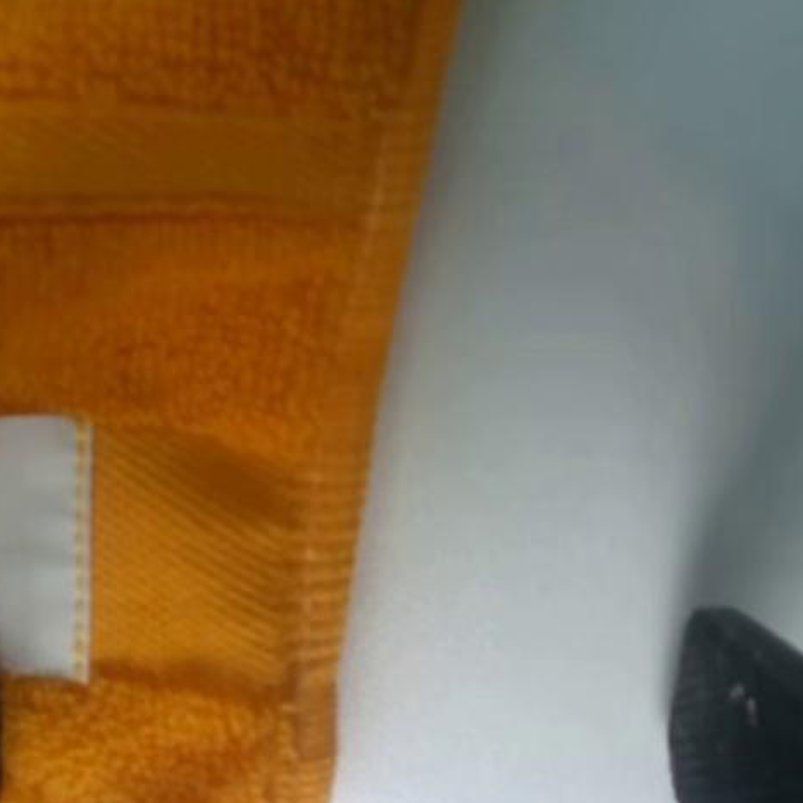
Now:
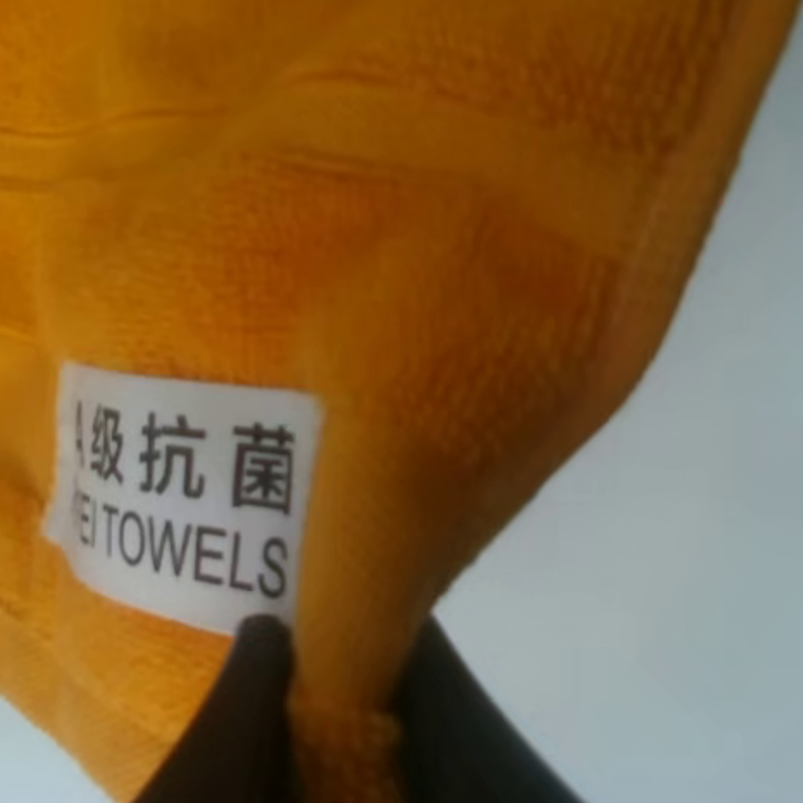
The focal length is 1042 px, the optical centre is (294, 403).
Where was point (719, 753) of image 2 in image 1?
out of view
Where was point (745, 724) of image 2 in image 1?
out of view
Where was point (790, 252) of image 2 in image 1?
out of view
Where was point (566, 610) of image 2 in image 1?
out of view
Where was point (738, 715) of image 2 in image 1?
out of view
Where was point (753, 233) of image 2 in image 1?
out of view
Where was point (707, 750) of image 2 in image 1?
out of view
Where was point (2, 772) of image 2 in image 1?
out of view
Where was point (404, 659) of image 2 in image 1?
on the gripper
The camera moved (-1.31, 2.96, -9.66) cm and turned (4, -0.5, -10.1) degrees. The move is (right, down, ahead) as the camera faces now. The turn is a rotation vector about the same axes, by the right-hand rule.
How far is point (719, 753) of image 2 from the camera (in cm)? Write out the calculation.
Same point in image 1: out of view, so can't triangulate
Estimated depth: about 23.3 cm
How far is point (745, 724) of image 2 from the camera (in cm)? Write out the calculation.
Same point in image 1: out of view, so can't triangulate
Estimated depth: about 23.2 cm
